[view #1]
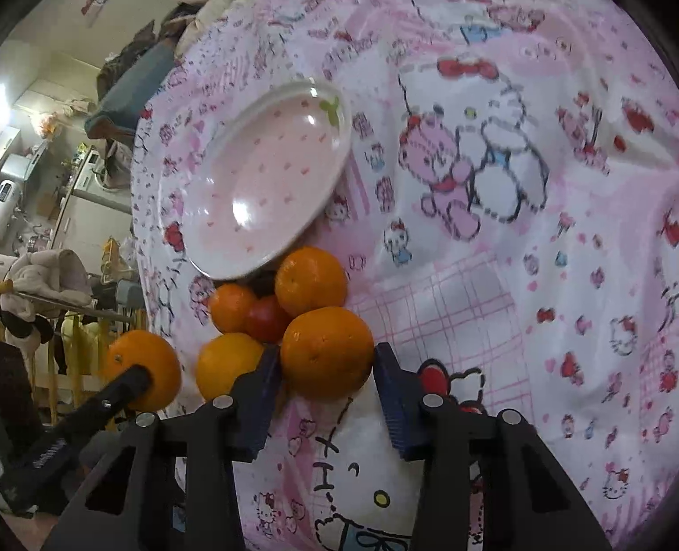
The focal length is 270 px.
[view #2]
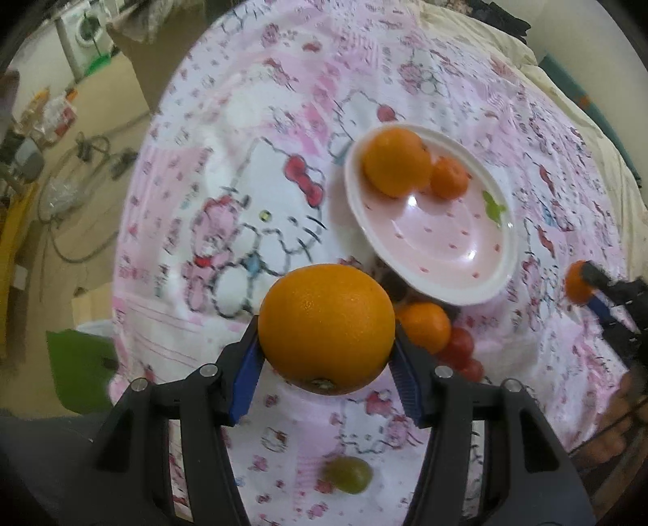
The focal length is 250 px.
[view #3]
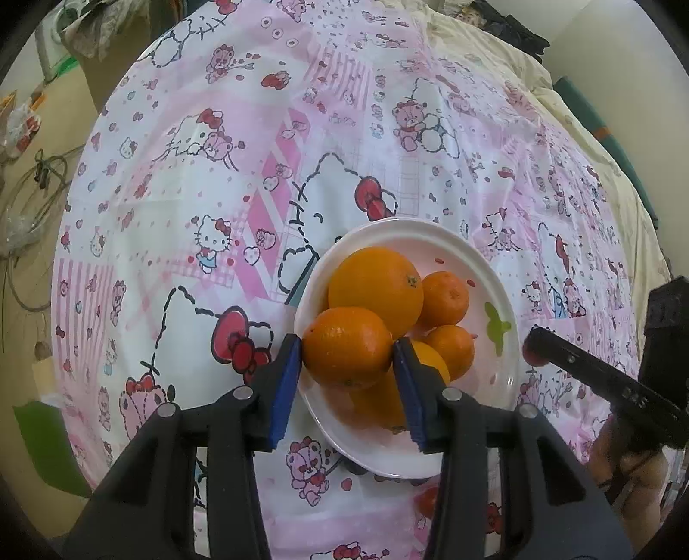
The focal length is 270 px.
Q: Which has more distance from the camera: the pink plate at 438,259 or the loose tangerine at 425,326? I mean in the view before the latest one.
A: The pink plate
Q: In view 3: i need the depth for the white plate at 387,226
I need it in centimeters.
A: Around 19.7 cm
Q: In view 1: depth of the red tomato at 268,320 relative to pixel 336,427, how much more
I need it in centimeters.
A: Around 2.2 cm
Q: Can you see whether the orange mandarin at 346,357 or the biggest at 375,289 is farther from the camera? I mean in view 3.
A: The biggest
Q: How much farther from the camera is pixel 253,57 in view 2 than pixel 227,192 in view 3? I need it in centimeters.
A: 6.3 cm
